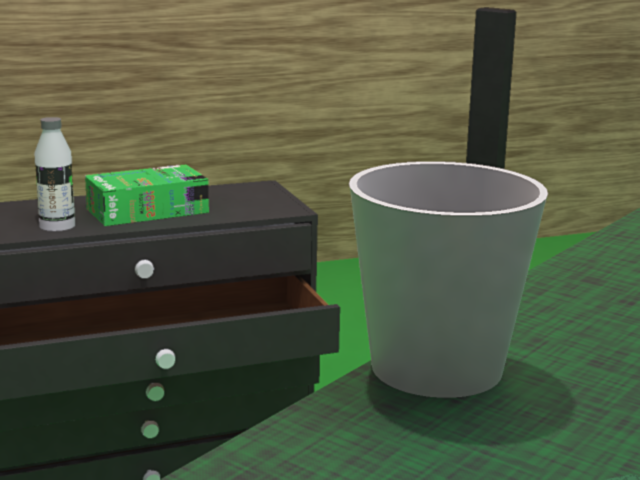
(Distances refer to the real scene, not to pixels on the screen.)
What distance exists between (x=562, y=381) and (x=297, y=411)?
4.84 inches

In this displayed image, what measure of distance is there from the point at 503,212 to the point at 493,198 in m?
0.067

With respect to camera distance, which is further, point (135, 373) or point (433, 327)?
point (135, 373)

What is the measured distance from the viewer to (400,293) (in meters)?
0.439

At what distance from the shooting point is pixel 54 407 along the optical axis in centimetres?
158.3

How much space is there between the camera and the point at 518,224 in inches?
16.80

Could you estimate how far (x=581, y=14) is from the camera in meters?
2.931

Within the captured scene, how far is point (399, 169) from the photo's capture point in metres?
0.489

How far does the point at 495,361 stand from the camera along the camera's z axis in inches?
18.02

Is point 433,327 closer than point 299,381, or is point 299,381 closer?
point 433,327

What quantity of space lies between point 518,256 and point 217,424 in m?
1.372

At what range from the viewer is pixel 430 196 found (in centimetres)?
49.6

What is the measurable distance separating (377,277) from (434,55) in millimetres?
2433

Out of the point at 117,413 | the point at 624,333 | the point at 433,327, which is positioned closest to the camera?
the point at 433,327

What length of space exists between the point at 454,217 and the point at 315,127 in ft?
7.717

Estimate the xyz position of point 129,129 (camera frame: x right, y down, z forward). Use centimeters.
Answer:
(-46.7, -27.1, 257.6)

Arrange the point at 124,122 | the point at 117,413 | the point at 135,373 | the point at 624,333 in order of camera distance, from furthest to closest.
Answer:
the point at 124,122 > the point at 117,413 > the point at 135,373 > the point at 624,333

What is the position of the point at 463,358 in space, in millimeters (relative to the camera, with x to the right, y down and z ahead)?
(61, 50, 447)

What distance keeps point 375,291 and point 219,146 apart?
2.254 metres

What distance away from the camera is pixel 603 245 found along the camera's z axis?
656mm

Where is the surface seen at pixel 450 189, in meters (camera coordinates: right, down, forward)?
(0.061, -0.024, 0.495)

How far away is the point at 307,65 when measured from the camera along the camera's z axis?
8.825 feet

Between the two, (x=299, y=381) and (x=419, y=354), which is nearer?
(x=419, y=354)
